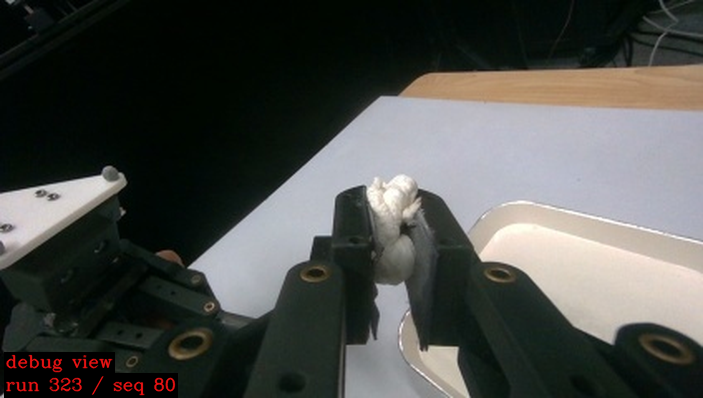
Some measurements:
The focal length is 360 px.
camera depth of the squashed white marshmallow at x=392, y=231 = 95 millimetres
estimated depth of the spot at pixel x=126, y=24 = 819 millimetres
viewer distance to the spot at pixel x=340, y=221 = 88 millimetres
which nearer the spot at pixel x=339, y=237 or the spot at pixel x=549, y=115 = the spot at pixel x=339, y=237
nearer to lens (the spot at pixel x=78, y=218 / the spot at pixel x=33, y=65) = the spot at pixel x=78, y=218
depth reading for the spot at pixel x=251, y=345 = 64 millimetres
